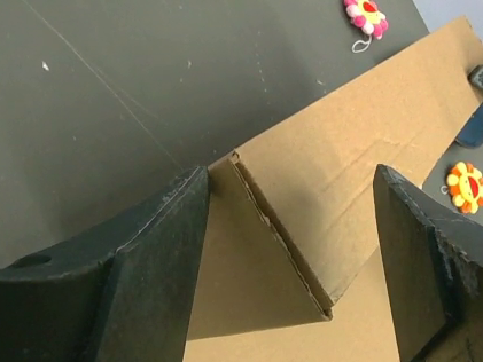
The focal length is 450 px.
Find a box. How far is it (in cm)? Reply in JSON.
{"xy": [293, 236], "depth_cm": 14.4}
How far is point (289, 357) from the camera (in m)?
0.337
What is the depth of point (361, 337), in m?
0.395
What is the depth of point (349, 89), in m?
0.199
